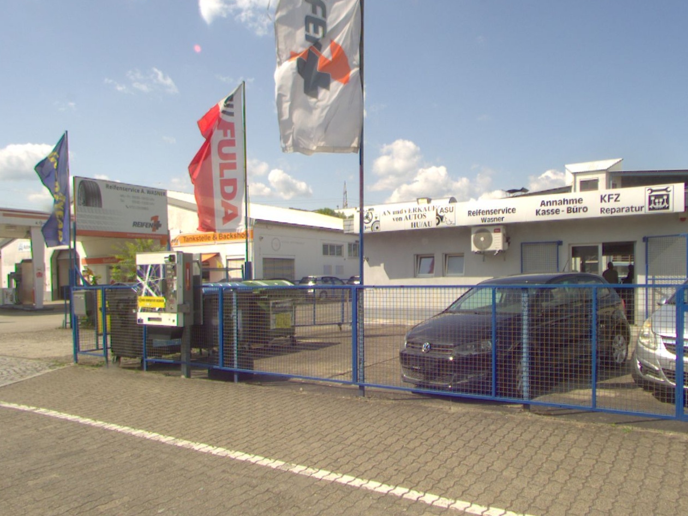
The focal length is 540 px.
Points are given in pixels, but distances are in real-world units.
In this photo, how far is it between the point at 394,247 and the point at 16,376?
10767 millimetres

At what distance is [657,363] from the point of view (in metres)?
5.32

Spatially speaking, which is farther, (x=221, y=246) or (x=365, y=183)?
(x=221, y=246)

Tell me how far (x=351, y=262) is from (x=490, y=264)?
23.6 m

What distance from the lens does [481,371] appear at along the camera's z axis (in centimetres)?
582

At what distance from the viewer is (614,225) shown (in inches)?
516

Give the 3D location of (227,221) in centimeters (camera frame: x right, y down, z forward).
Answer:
(-287, -86, 1354)

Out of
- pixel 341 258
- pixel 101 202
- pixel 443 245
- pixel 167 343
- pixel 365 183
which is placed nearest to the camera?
pixel 365 183

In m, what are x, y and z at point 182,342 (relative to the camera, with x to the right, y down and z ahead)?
(-2.43, 1.24, 8.24)

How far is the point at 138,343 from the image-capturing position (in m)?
8.76

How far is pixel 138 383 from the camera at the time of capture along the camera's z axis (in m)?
7.38

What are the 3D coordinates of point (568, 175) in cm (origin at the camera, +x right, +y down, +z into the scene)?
(3222, -1131, 7556)

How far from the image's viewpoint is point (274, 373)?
8.62 m

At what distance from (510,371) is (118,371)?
6073 millimetres

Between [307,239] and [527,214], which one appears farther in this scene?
[307,239]

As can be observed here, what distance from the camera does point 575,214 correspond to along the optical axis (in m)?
13.0

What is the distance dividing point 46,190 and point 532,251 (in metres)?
15.3

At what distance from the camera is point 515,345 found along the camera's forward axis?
18.4ft

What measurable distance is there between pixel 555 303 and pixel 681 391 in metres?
1.52

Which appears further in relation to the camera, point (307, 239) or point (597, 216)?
point (307, 239)

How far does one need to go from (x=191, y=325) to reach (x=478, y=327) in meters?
4.36

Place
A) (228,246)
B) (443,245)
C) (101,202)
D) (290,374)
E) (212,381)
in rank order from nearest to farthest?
(212,381) → (290,374) → (101,202) → (443,245) → (228,246)

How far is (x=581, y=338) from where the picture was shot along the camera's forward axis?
4845mm
